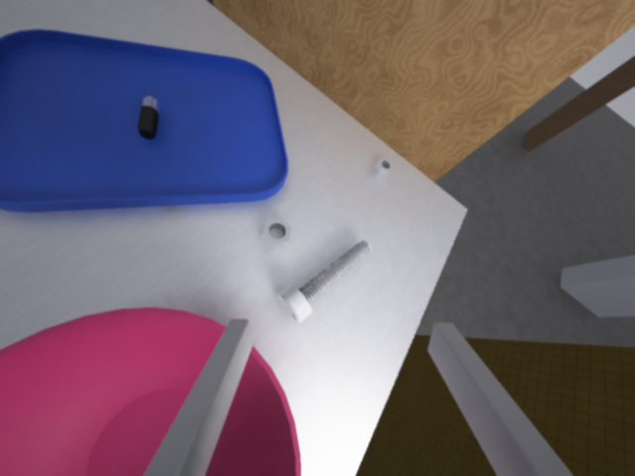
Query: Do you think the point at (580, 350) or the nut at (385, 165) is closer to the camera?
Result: the nut at (385, 165)
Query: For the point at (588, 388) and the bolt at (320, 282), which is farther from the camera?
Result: the point at (588, 388)
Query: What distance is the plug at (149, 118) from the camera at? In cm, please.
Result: approx. 21.6 cm
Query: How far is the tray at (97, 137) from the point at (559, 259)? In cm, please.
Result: approx. 223.8 cm
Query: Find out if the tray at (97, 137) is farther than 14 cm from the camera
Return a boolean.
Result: true
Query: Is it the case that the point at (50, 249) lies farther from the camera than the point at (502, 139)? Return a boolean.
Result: false
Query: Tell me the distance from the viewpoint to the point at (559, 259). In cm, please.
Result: approx. 147.9 cm
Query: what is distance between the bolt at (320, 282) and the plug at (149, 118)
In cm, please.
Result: approx. 23.0 cm
